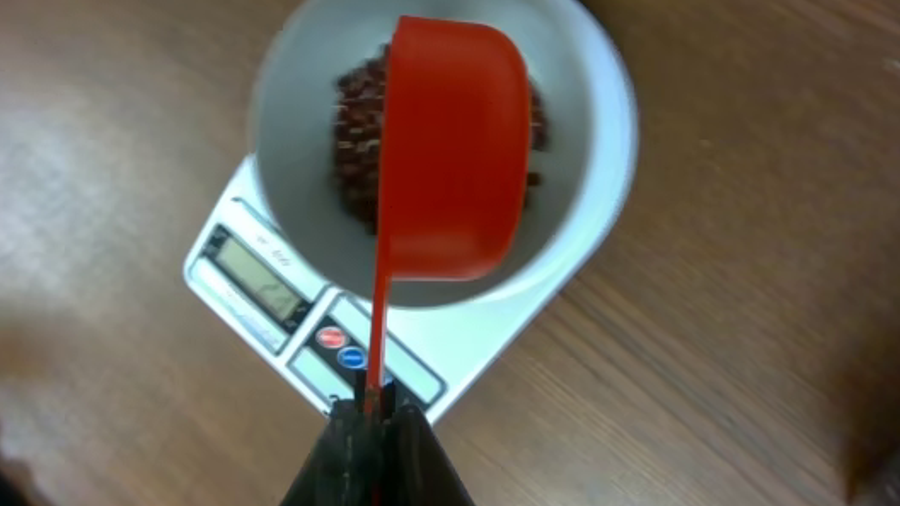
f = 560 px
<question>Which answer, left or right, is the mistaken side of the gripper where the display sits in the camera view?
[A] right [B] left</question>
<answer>[A] right</answer>
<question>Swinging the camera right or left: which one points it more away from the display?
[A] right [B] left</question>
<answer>[A] right</answer>
